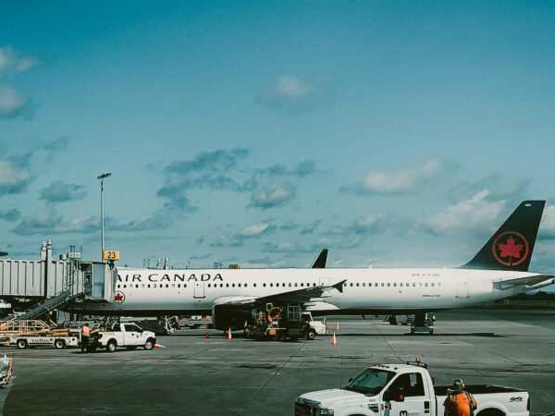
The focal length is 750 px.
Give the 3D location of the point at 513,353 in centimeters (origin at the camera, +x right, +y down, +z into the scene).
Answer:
(1206, 745, 3867)

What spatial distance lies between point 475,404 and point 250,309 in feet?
136

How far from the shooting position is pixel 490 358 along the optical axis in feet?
117

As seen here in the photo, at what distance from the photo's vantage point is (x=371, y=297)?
5551cm

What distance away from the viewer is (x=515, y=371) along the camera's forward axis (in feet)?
97.2

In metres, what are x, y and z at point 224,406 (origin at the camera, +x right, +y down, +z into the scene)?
(-1.44, 5.37, 20.21)

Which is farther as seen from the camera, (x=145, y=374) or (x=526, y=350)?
(x=526, y=350)

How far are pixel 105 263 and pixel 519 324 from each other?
143 feet

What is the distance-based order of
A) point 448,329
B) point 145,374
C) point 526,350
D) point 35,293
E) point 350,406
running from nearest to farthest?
point 350,406 < point 145,374 < point 526,350 < point 35,293 < point 448,329

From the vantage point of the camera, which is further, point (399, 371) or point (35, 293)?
point (35, 293)

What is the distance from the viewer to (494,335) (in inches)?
2204

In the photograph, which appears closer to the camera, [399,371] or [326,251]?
[399,371]

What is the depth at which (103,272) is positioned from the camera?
55098 millimetres

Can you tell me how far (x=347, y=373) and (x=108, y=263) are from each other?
3218 cm

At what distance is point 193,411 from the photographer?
19235mm

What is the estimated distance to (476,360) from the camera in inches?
1364

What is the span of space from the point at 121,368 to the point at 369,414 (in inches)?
728

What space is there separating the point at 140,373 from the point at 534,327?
49.5 meters

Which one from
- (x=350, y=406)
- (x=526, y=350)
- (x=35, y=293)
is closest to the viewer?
(x=350, y=406)

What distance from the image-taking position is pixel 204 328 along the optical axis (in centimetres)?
7112

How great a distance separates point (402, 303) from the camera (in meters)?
55.6

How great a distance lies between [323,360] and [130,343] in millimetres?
12426

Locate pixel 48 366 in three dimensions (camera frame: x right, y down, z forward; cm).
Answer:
(-978, 678, 3169)
